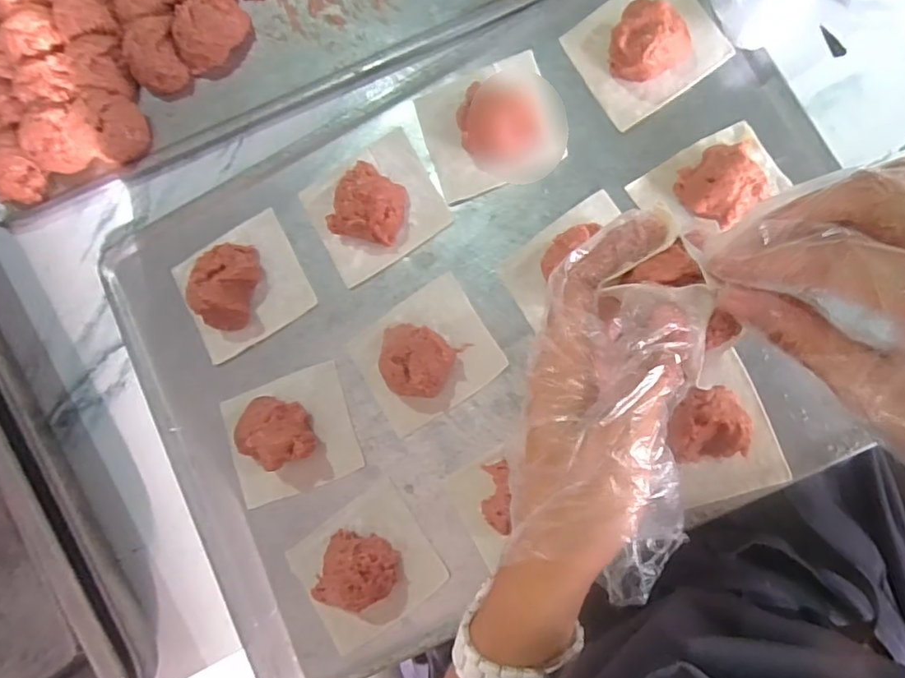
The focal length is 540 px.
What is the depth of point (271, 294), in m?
0.34
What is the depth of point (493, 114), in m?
0.33
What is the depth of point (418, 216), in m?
0.34
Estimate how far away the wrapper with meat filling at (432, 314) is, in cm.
33.9
